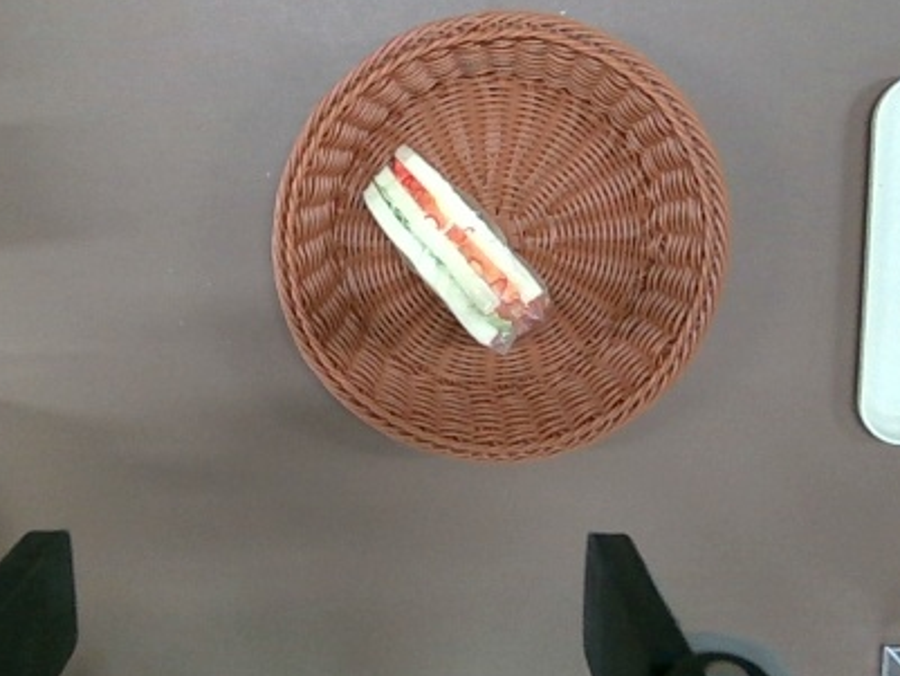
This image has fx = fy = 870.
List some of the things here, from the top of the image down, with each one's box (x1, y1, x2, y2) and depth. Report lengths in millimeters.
1. brown wicker basket: [274, 11, 727, 460]; 591 mm
2. wrapped sandwich: [364, 146, 548, 353]; 534 mm
3. plastic-wrapped bread: [364, 184, 514, 348]; 497 mm

